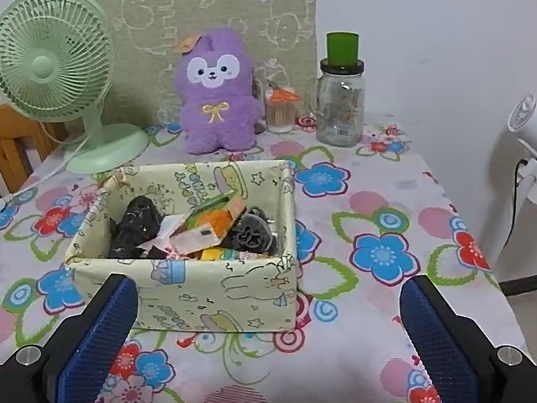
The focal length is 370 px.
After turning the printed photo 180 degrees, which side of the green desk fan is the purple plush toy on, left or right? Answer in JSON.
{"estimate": "left"}
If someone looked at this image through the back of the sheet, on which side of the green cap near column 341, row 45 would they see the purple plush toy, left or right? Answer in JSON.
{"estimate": "right"}
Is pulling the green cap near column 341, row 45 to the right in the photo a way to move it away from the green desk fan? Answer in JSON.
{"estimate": "yes"}
